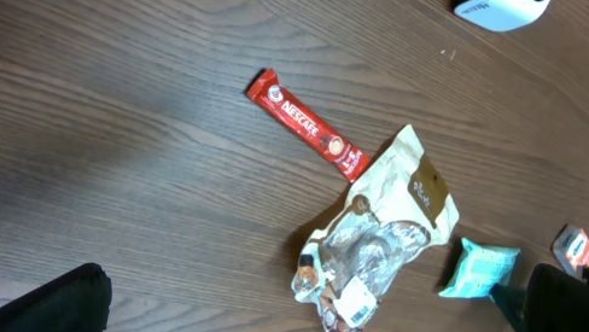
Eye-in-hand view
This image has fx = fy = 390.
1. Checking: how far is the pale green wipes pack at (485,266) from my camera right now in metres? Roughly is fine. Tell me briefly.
Estimated at 0.52 m.
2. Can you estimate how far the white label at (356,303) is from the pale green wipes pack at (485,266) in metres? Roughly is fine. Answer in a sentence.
My estimate is 0.21 m.
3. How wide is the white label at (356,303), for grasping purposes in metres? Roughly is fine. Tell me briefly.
0.04 m or so.
